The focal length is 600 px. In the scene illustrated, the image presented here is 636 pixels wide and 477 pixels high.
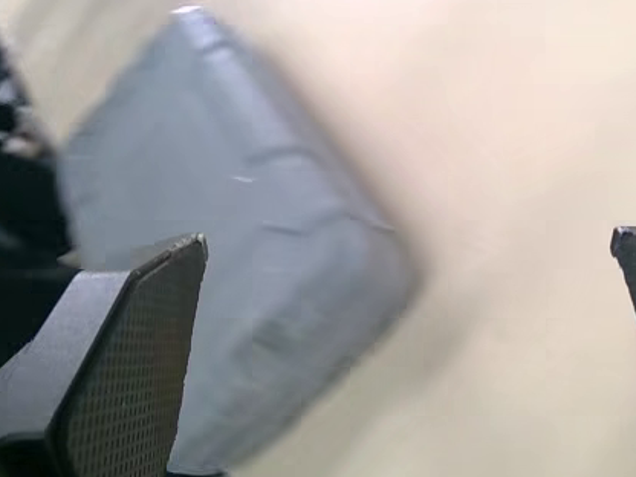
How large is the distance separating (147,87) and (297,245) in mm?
138

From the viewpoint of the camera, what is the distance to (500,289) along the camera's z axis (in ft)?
0.63

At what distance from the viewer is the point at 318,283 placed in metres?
0.19

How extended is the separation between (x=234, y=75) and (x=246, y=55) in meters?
0.03

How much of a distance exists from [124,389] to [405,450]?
0.15m

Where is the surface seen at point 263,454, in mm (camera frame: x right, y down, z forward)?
(-20, 81, 236)

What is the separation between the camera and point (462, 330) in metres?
0.20

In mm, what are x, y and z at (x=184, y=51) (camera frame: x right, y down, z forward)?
(-61, -86, 273)

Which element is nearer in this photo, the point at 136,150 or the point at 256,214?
the point at 256,214

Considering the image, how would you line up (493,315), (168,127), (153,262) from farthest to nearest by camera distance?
(168,127) → (493,315) → (153,262)

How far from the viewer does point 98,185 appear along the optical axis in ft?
0.93

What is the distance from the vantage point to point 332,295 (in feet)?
0.62

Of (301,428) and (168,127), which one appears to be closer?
(301,428)

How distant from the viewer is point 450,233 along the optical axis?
0.680 feet

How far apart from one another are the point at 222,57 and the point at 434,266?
13.0cm

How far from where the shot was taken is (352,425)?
214mm

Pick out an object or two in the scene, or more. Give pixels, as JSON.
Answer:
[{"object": "case", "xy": [228, 240]}]

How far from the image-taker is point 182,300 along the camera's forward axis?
90mm
